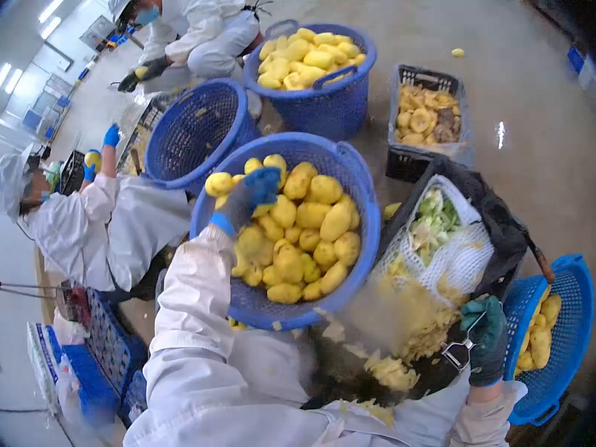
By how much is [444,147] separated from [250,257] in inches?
26.23

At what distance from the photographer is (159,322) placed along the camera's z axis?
26.5cm

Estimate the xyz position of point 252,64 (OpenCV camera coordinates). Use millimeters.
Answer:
(-153, -568, 660)

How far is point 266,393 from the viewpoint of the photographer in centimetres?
32.7

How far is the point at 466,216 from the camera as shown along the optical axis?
0.438 m

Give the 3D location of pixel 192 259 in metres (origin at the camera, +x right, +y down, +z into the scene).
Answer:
(-0.157, 0.054, 0.315)

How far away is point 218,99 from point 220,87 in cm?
7.6

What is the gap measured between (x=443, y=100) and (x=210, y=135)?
0.983m

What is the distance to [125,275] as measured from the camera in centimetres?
65.8

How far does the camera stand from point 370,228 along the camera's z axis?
17.06 inches

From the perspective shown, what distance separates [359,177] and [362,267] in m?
0.180

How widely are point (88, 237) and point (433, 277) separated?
1006mm

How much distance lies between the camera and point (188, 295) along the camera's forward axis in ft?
0.930

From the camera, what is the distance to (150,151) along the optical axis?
0.727m

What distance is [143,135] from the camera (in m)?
0.975

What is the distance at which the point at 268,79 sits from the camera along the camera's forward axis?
1.970 feet

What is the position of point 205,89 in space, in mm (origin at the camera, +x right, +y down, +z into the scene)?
(-353, -529, 737)

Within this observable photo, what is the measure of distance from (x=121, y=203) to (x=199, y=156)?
0.453m
